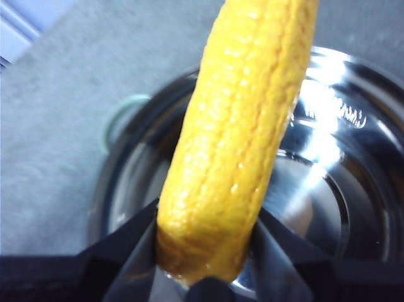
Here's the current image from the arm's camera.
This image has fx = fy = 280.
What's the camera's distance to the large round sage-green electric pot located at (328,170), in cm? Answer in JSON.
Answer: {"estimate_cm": 25.7}
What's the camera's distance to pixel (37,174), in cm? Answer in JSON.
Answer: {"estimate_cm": 43.3}
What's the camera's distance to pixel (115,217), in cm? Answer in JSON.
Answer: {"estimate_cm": 22.1}
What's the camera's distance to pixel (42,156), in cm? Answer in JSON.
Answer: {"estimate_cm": 44.4}
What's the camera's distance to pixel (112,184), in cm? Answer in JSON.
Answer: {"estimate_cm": 22.8}
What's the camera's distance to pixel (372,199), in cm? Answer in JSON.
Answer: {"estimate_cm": 22.2}
